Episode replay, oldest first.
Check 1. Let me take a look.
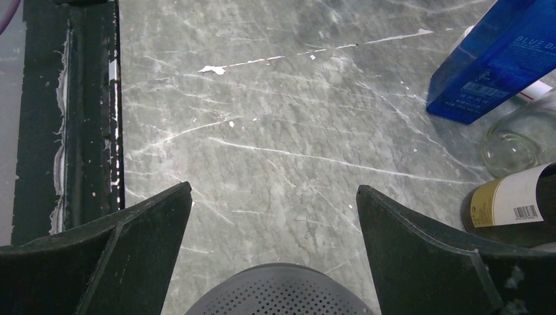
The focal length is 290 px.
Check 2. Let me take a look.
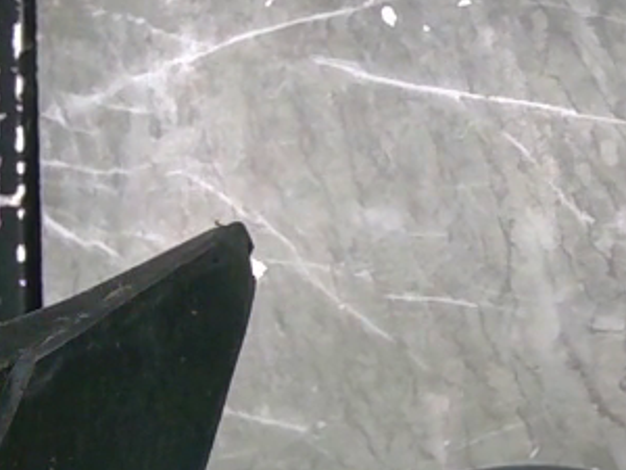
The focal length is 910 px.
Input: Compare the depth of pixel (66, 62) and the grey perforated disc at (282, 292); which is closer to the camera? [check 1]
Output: The grey perforated disc at (282, 292) is closer.
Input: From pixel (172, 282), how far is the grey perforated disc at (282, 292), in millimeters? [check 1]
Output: About 133mm.
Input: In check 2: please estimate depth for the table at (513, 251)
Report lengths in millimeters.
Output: 314mm.
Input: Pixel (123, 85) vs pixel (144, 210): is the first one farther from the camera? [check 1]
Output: Yes.
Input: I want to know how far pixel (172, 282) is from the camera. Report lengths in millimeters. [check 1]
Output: Roughly 296mm.
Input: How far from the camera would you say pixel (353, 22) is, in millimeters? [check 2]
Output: I'd say 345mm.
